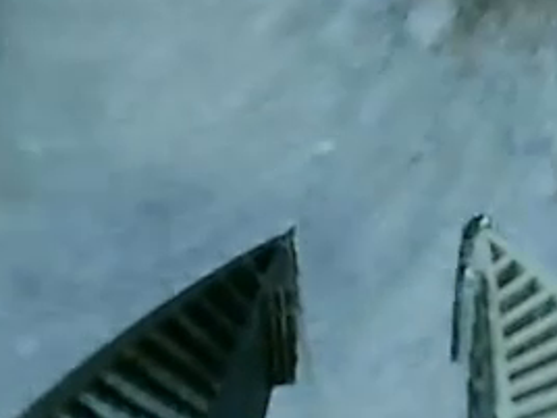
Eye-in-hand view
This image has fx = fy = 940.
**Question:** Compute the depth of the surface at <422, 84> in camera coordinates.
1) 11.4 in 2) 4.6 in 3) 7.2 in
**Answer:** 3)

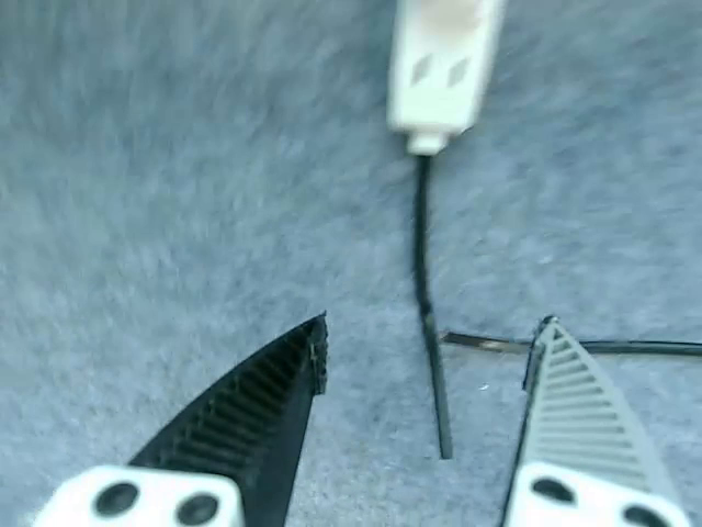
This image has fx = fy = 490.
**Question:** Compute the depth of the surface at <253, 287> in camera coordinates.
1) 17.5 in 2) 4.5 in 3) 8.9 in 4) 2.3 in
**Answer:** 3)

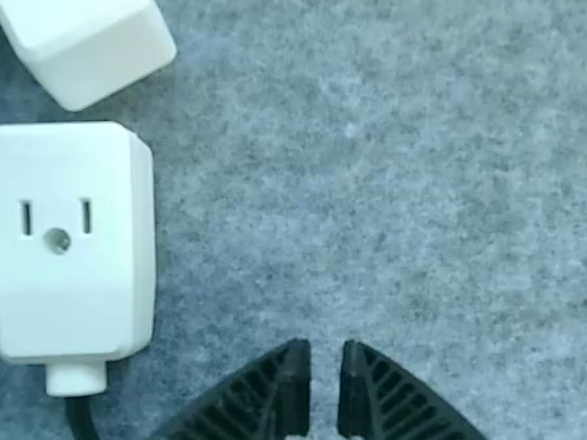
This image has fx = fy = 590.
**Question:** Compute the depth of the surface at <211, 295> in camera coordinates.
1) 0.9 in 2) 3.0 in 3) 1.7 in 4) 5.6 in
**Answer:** 4)

